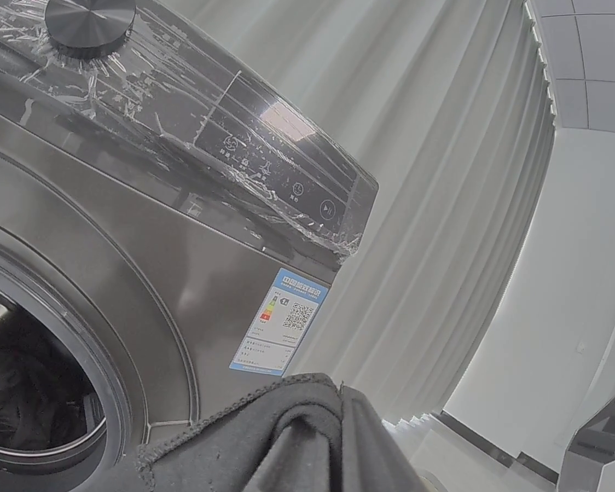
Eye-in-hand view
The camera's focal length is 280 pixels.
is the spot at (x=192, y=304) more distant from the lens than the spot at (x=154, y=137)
Yes.
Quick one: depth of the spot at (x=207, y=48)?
178 millimeters.
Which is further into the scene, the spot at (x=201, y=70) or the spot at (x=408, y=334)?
The spot at (x=408, y=334).
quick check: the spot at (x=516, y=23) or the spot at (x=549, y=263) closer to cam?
The spot at (x=516, y=23).
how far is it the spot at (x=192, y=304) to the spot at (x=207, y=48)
197 millimeters.
